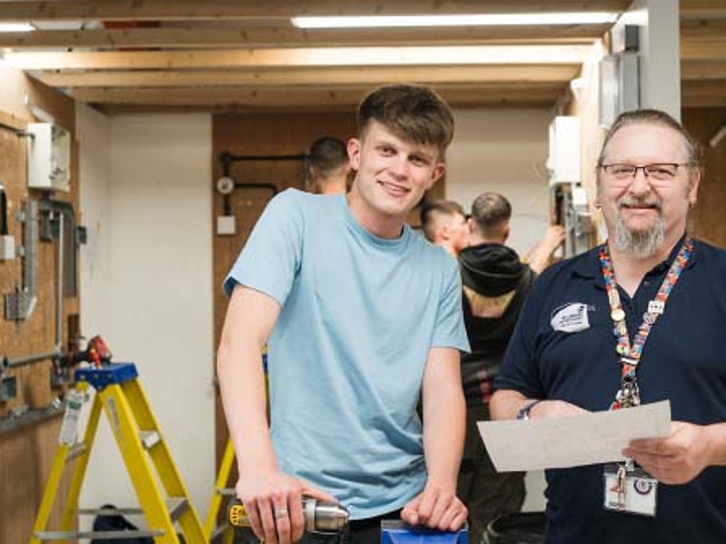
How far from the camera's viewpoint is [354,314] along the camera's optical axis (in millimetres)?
1929

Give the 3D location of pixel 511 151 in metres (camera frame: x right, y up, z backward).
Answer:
(0.90, 0.73, -6.31)

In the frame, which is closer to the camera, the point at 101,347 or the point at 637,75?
the point at 637,75

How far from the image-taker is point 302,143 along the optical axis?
20.9 feet

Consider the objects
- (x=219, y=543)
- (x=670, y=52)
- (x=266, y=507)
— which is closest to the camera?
(x=266, y=507)

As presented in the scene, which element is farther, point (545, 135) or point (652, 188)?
point (545, 135)

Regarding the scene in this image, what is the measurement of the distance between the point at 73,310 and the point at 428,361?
405cm

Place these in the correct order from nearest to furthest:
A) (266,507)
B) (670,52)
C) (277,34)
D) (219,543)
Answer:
(266,507) < (670,52) < (277,34) < (219,543)

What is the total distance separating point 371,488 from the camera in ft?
6.29

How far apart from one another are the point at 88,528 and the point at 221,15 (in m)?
3.21

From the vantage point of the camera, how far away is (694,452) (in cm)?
153

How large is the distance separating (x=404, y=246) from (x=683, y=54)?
320cm

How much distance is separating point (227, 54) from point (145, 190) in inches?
68.1

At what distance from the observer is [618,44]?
3.73 m

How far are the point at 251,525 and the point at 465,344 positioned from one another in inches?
22.3

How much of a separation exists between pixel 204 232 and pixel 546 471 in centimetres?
464

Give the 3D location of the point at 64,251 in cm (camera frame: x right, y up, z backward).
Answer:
(-154, 10, -544)

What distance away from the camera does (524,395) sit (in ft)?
6.43

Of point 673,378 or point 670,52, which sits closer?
point 673,378

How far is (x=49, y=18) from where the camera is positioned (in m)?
3.92

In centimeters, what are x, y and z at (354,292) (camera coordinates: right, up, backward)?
(-2, -4, -194)

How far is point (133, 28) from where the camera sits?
172 inches

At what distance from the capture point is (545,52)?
483cm
